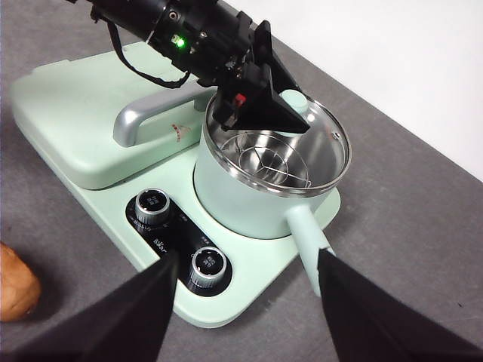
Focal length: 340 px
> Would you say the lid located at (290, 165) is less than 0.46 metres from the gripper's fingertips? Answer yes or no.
Yes.
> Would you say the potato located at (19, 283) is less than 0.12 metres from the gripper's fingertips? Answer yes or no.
No.
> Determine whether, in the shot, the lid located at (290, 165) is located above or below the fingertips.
Above.
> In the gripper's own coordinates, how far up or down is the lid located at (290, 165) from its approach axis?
Down 0.059 metres.
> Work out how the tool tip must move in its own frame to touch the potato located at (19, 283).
Left 0.196 metres, down 0.116 metres and forward 0.137 metres.
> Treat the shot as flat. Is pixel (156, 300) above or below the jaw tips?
Below.
